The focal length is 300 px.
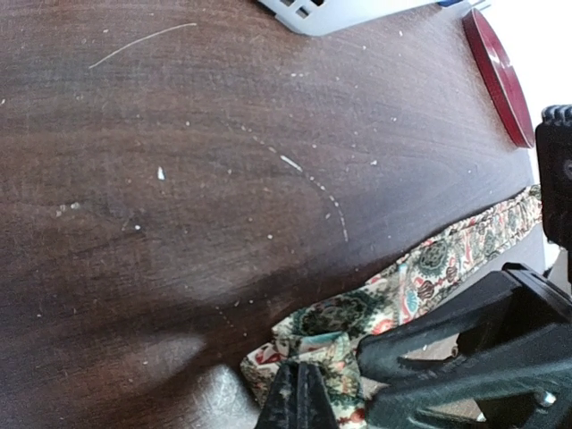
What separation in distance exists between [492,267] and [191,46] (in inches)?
13.39

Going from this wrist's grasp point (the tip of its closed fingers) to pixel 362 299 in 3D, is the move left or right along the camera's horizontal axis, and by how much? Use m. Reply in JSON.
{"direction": "right", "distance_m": 0.030}

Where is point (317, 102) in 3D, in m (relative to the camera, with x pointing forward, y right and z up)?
(0.154, 0.013, 0.065)

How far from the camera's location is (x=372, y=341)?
10.5 centimetres

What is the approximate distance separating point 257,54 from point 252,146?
52 mm

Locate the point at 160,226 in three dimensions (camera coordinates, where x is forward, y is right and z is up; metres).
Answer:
(0.101, -0.048, -0.001)

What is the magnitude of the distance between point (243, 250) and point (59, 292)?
72mm

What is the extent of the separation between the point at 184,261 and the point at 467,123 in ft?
1.06

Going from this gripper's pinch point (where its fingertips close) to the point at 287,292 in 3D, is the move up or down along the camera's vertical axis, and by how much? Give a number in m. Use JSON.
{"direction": "up", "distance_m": 0.022}

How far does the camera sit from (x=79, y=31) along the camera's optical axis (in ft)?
0.28

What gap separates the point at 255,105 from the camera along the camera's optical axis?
0.13 metres

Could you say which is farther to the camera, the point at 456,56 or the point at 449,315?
the point at 456,56

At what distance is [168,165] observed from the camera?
0.10m

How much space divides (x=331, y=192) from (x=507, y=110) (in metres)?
0.42

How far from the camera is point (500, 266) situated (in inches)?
11.89

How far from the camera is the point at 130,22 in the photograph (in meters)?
0.10

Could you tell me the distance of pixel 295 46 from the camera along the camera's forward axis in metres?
0.15

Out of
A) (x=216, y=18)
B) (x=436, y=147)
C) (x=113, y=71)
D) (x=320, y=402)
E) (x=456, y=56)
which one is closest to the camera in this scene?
(x=320, y=402)

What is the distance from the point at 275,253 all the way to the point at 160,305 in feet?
0.17

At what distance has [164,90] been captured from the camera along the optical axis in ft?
0.35

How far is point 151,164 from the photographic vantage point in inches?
3.99

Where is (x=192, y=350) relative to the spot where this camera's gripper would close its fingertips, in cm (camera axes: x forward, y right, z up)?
(0.8, -3.9, 0.4)

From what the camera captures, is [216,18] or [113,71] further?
[216,18]

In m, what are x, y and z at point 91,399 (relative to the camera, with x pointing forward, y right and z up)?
(0.076, -0.071, -0.062)

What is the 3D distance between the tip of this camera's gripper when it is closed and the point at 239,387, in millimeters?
32

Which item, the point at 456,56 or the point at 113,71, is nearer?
the point at 113,71

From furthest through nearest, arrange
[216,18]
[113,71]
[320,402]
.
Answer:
[216,18] > [113,71] > [320,402]
